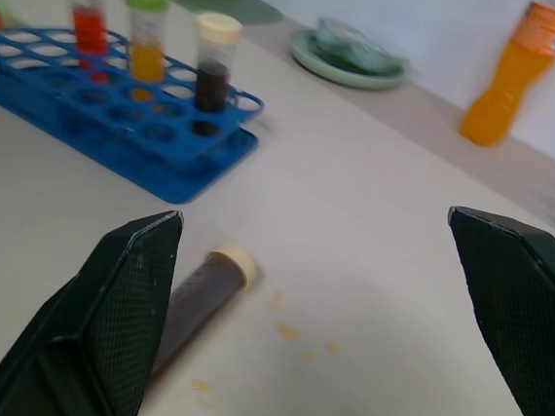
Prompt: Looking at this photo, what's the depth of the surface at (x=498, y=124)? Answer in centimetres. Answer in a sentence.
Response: Measured from the camera, the surface at (x=498, y=124) is 49.3 cm away.

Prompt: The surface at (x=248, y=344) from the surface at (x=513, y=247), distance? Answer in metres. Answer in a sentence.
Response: The segment joining the surface at (x=248, y=344) and the surface at (x=513, y=247) has a length of 0.178 m.

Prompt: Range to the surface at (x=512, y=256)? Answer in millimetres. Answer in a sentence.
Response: From the viewpoint of this photo, the surface at (x=512, y=256) is 74 mm away.

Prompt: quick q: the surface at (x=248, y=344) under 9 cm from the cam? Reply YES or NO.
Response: NO

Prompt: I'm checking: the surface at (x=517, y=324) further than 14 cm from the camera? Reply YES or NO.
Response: NO

